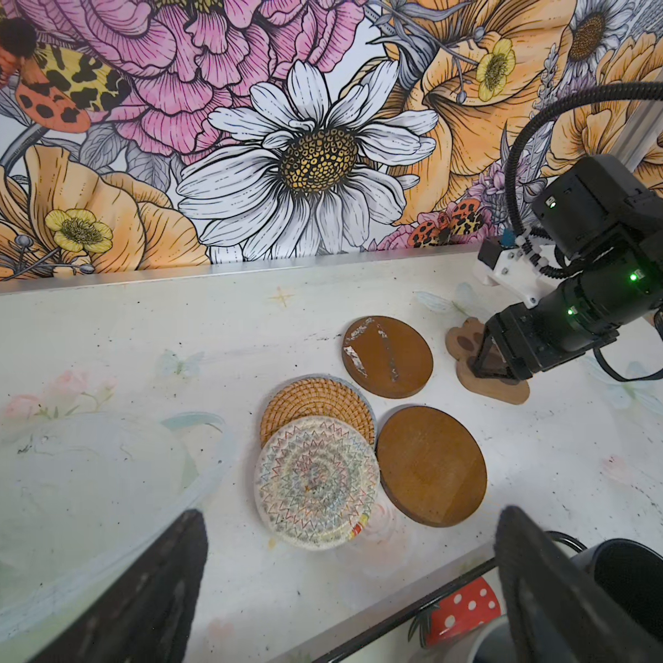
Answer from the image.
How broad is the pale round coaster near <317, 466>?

approx. 10.3 cm

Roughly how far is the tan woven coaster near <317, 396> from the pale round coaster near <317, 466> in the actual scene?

approx. 7.0 cm

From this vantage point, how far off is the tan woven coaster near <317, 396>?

approx. 38.0 cm

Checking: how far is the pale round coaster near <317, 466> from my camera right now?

approx. 32.8 cm

